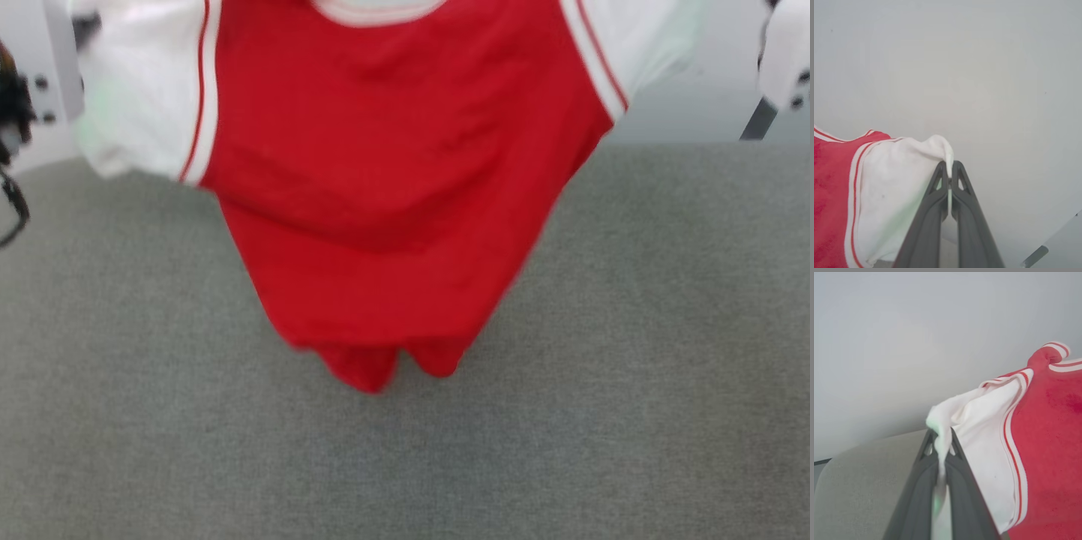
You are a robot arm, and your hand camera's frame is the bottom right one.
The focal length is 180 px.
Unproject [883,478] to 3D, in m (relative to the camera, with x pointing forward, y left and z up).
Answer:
(0.386, 0.136, -0.152)

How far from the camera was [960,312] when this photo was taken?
36.3cm

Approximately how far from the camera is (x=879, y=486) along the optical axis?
0.376 meters

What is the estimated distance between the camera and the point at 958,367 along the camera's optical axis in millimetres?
489

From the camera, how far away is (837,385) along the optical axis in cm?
47.9

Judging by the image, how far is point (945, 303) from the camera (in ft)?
1.129

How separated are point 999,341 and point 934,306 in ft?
0.579

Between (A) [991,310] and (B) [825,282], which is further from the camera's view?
(A) [991,310]

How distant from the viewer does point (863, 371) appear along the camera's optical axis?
0.466 m

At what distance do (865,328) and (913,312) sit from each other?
0.110 m

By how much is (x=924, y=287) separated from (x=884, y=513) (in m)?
0.424

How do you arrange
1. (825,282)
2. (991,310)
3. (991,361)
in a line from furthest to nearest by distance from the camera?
(991,361)
(991,310)
(825,282)

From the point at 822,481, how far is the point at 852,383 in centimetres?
24.9

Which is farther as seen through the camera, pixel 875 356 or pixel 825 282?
pixel 875 356

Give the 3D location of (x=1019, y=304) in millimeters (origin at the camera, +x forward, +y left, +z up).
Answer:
(364, -146, 206)

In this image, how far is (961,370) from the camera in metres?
0.500

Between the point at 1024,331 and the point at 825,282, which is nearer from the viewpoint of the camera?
the point at 825,282

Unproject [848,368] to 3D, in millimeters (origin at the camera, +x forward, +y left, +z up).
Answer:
(452, 254, 95)

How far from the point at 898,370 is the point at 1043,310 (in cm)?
36.4

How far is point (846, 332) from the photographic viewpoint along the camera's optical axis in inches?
14.67

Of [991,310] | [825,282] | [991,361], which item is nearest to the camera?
[825,282]

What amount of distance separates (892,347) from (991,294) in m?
0.236

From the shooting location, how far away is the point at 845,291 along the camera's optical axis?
12.13 inches
